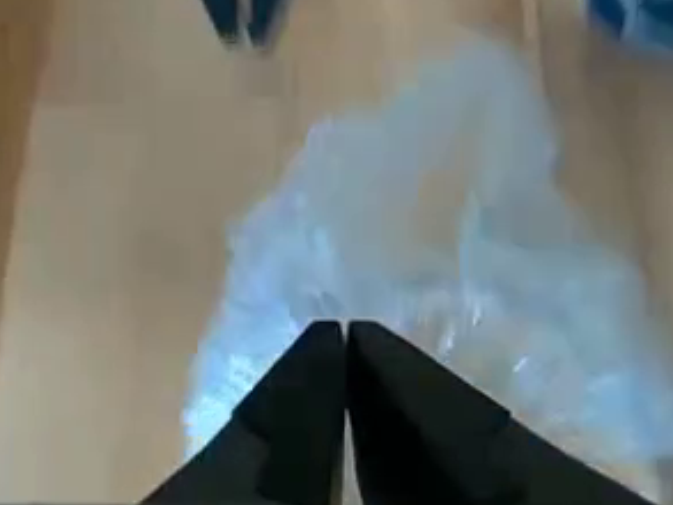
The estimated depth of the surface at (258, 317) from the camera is 9.6 inches.
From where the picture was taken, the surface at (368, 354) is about 3.6 inches away.
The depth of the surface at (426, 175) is 10.2 inches.
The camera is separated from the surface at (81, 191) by 10.0 inches.
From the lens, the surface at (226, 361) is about 9.5 inches away.
